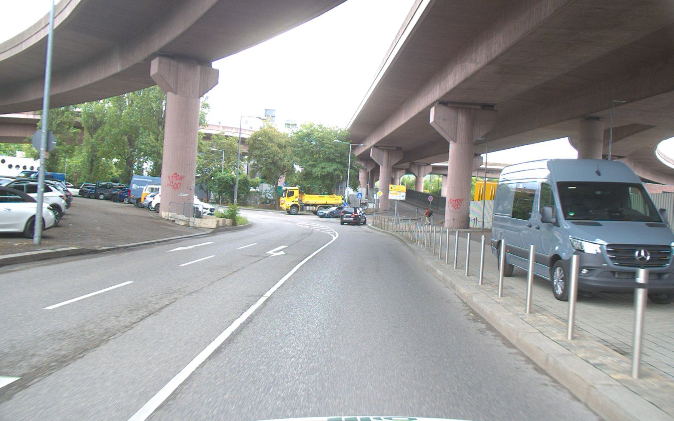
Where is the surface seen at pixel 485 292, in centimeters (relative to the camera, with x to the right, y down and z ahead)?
(239, 137, 949)

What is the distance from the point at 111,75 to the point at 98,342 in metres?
39.7

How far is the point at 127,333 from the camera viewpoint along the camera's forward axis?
657cm

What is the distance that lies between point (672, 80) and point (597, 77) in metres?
8.21

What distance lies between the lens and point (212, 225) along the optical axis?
2994cm

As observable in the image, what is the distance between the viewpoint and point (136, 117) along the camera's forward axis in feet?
215

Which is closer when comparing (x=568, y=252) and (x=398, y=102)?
(x=568, y=252)

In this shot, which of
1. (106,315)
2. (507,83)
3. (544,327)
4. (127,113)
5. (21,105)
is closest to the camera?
(544,327)

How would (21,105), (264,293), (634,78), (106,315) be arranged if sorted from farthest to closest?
(21,105)
(634,78)
(264,293)
(106,315)

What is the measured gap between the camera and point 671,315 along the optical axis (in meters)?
8.57

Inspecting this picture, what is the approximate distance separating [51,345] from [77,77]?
155ft

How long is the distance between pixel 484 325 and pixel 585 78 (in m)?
44.5

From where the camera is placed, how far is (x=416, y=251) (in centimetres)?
2051

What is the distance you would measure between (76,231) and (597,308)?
18607 millimetres

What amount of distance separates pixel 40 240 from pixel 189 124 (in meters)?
18.8

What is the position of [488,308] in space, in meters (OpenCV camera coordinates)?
(2.13, 1.41, 8.29)

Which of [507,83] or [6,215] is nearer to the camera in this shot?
[6,215]

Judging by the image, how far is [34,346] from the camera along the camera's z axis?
587 centimetres

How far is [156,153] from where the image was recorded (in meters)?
65.5

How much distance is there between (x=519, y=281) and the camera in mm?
12408

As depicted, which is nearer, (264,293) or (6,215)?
(264,293)

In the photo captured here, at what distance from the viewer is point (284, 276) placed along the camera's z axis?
40.5ft

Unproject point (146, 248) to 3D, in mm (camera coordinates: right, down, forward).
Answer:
(-6385, 1296, 18460)
